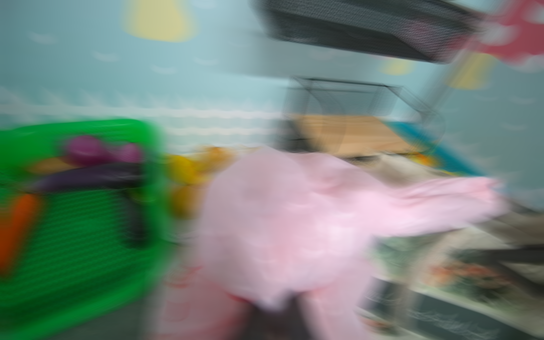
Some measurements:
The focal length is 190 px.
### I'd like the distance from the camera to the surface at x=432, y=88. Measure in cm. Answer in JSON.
{"value_cm": 67.8}

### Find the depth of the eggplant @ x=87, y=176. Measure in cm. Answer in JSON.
{"value_cm": 35.8}

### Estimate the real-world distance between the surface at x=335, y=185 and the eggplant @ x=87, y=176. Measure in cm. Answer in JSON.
{"value_cm": 46.2}

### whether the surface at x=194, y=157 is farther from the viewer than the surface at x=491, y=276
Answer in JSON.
{"value": true}

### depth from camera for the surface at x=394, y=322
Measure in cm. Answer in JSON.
{"value_cm": 13.0}

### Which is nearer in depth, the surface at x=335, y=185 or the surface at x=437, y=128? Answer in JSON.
{"value": "surface at x=335, y=185"}

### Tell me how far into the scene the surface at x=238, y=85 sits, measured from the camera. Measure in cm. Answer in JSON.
{"value_cm": 47.6}

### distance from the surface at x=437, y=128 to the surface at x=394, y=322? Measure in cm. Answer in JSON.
{"value_cm": 78.8}

